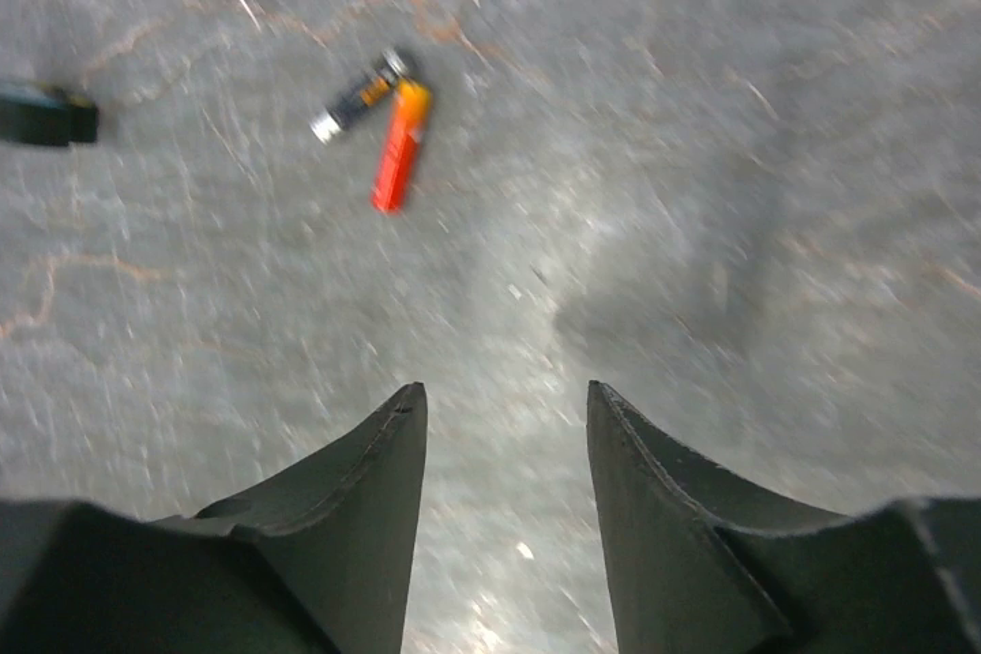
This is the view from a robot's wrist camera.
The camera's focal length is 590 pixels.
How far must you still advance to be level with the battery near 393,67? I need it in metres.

0.11 metres more.

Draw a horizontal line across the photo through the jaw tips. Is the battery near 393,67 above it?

Yes.

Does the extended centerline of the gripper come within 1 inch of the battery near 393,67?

no

